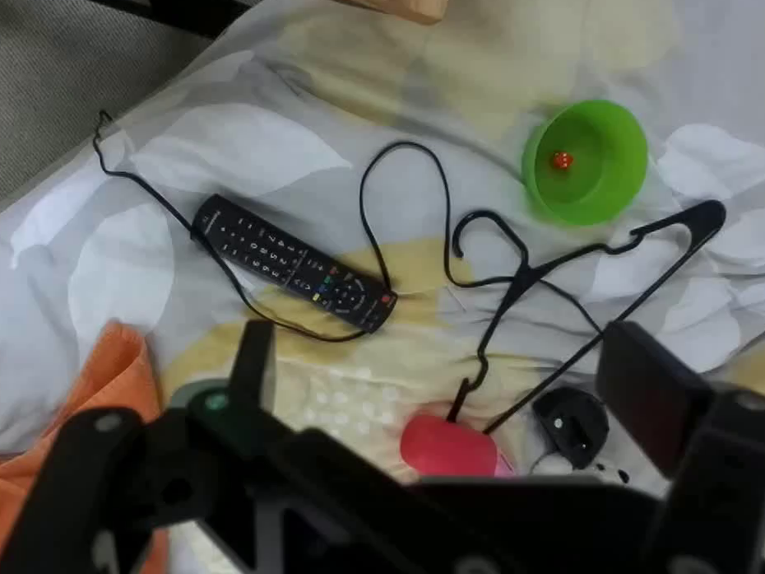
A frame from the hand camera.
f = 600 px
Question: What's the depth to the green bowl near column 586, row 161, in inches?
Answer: 24.3

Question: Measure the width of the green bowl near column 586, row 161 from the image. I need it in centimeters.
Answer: 12.3

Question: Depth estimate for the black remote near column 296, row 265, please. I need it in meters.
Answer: 0.576

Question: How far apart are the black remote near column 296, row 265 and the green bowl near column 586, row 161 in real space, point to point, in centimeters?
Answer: 31.6

